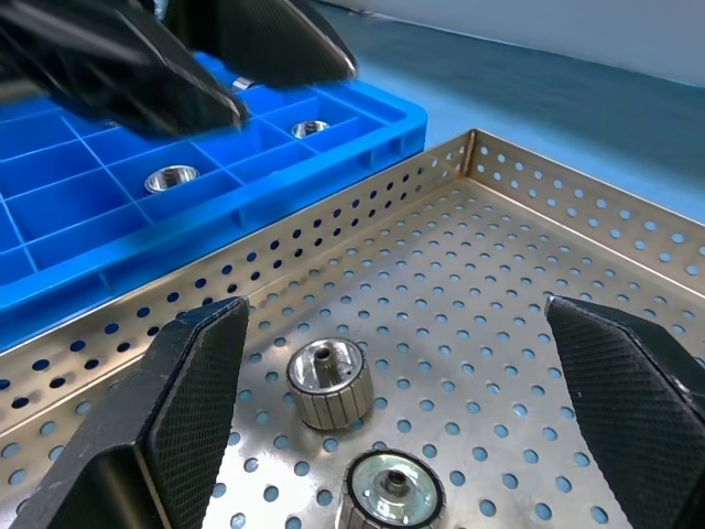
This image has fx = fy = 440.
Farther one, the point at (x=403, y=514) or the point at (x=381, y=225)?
The point at (x=381, y=225)
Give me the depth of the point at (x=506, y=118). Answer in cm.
41.2 cm
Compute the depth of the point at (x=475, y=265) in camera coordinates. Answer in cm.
26.9 cm
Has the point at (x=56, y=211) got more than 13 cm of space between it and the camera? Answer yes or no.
Yes
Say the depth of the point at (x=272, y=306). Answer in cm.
24.3 cm
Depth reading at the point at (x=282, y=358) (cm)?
21.8 cm
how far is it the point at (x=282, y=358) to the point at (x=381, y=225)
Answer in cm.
12.1 cm
